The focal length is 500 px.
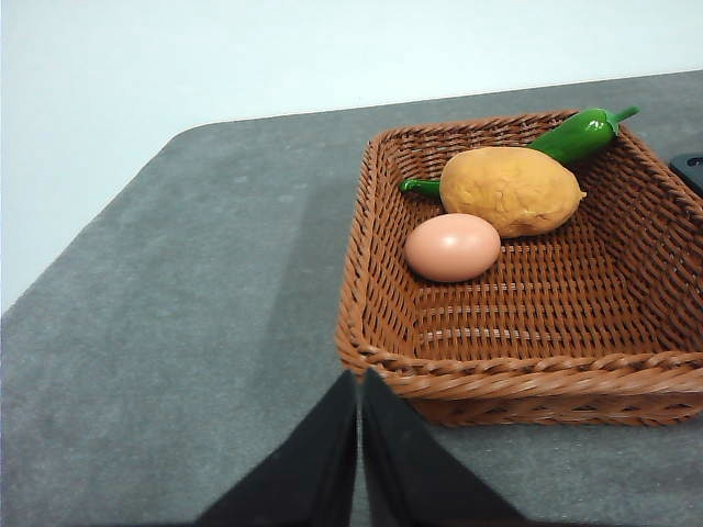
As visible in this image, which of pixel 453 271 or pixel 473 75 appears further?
pixel 473 75

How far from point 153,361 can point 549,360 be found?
234 mm

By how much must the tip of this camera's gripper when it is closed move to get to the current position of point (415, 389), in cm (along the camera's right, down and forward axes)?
(2.1, 2.0, 7.4)

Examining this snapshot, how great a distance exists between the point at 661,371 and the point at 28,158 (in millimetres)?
841

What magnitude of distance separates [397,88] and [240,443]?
1.801 ft

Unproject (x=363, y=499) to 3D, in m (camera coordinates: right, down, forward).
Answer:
(0.001, 0.103, 0.220)

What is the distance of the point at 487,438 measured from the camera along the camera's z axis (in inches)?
9.41

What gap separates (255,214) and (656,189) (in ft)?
1.039

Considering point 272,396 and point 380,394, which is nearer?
point 380,394

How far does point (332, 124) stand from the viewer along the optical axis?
0.679 m

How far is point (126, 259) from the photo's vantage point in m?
0.419

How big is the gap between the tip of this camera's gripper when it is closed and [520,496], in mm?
133

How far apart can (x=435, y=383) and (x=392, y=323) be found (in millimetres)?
76

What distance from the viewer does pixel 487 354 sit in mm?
271

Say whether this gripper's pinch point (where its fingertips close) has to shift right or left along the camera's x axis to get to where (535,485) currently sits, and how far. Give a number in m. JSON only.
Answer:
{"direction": "right", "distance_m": 0.075}

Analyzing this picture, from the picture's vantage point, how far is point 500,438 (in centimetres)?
23.8

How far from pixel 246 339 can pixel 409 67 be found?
1.591 ft

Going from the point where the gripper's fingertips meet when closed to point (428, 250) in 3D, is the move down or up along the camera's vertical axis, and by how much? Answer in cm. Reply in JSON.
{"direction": "up", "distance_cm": 3.8}

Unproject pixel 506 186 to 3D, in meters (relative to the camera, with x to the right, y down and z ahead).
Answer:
(0.095, -0.050, 0.322)

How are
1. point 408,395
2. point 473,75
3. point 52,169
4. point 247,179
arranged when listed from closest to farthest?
point 408,395
point 247,179
point 473,75
point 52,169

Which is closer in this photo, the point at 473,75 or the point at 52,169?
the point at 473,75

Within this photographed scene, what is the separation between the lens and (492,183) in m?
0.326

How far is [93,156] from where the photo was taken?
0.738 metres

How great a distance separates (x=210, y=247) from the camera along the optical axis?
418 mm

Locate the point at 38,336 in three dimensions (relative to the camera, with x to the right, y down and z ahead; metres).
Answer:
(-0.221, 0.050, 0.345)

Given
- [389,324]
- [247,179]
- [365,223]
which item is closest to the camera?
[389,324]

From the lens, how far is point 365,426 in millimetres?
117
